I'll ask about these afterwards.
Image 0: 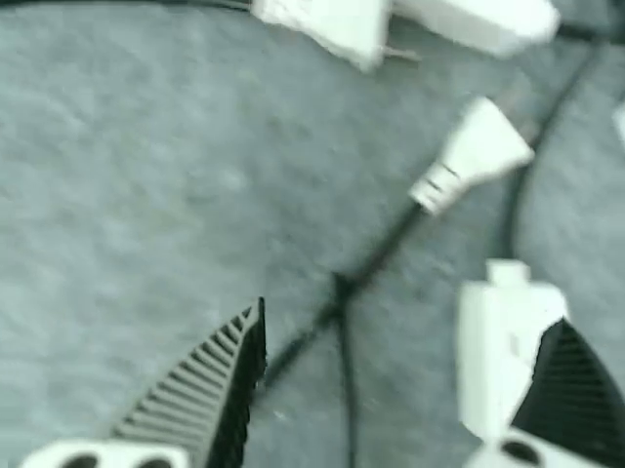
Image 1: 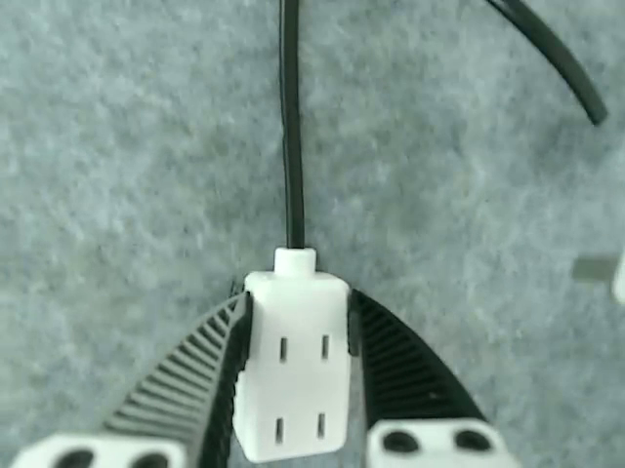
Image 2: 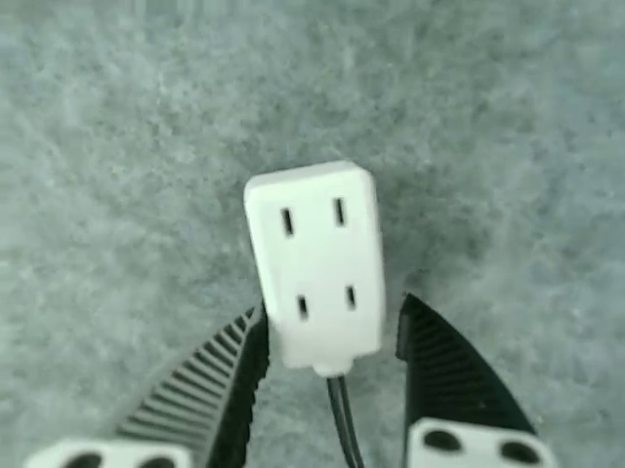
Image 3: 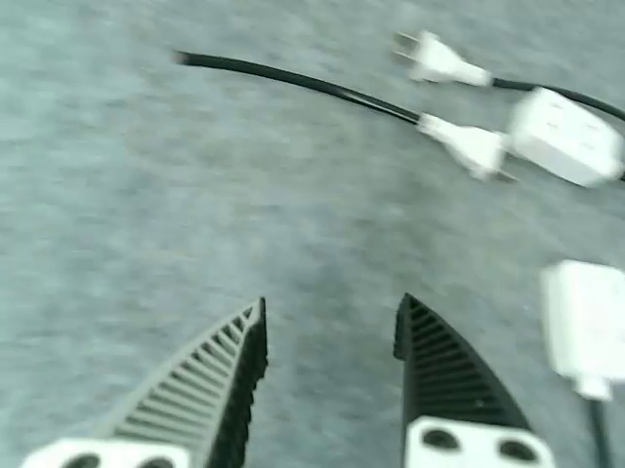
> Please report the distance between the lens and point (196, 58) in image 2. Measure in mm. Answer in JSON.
{"estimate_mm": 105}
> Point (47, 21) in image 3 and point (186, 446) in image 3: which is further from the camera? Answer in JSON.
{"estimate": "point (47, 21) in image 3"}
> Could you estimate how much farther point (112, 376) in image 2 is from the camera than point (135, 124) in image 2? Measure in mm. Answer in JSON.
{"estimate_mm": 24}
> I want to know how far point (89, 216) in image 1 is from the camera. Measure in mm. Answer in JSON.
{"estimate_mm": 116}
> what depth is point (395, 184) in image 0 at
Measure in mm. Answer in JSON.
{"estimate_mm": 151}
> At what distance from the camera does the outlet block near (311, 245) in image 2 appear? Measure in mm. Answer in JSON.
{"estimate_mm": 100}
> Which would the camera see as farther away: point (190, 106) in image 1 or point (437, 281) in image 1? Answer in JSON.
{"estimate": "point (437, 281) in image 1"}
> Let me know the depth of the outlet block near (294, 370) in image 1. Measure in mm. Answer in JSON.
{"estimate_mm": 114}
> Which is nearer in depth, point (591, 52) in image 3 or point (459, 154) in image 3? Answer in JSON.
{"estimate": "point (459, 154) in image 3"}
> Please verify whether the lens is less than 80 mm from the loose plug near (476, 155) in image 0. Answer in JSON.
{"estimate": false}
